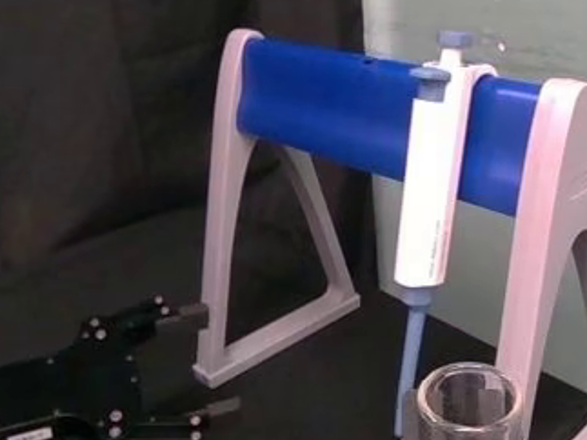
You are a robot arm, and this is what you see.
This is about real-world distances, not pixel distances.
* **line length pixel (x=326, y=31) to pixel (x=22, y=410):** 67.8 cm
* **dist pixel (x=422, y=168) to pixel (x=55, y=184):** 59.0 cm
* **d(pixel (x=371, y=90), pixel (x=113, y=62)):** 47.9 cm
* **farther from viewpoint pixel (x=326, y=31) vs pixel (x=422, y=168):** pixel (x=326, y=31)
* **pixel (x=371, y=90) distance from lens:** 44.1 cm
